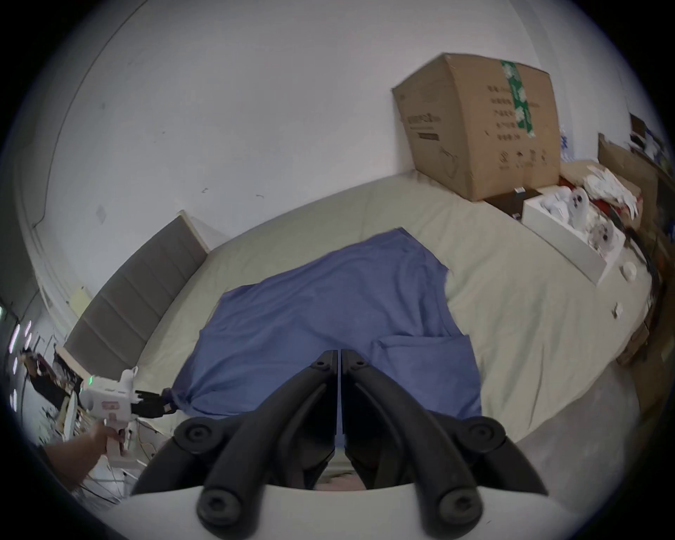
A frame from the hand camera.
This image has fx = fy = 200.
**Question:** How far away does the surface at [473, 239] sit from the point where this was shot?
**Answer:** 16.3 inches

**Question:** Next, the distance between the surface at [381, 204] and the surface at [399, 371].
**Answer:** 25.2 inches

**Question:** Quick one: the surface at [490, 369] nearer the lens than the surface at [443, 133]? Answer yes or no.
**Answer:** yes

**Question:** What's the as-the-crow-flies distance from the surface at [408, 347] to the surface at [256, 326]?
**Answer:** 13.6 inches

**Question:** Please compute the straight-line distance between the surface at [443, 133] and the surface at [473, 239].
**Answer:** 17.3 inches

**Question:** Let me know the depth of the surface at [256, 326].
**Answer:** 17.5 inches

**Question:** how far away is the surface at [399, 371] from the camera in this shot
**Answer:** 10.3 inches

